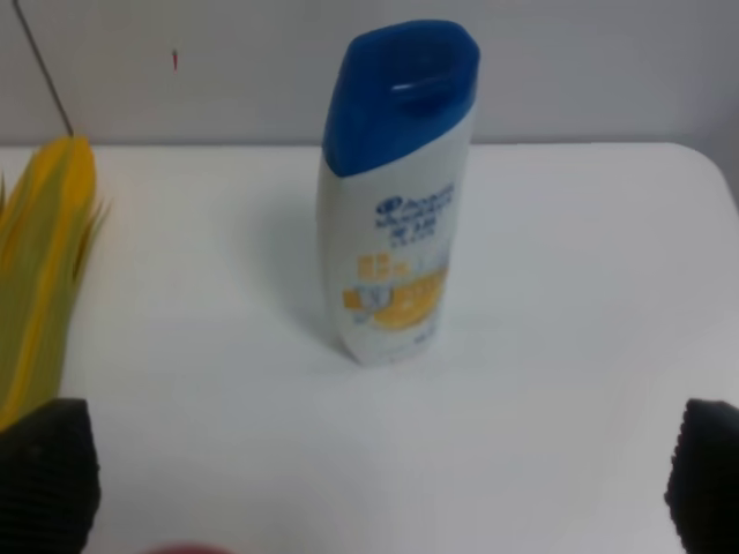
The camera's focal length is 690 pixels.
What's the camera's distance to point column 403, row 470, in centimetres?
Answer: 32.2 centimetres, roughly.
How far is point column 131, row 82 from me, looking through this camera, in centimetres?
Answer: About 40.2 centimetres.
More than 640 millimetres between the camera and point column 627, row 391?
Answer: no
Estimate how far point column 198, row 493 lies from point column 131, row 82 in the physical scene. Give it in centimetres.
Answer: About 23.4 centimetres.
